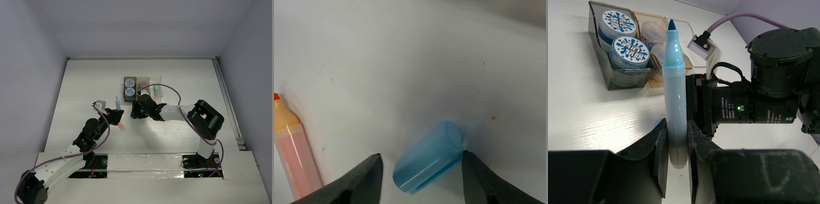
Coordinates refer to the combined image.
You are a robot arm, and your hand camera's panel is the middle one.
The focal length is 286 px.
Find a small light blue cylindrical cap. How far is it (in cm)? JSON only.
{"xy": [427, 166], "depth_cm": 14.3}
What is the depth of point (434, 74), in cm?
15.0
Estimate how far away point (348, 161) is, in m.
0.187
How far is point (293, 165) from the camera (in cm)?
19.2
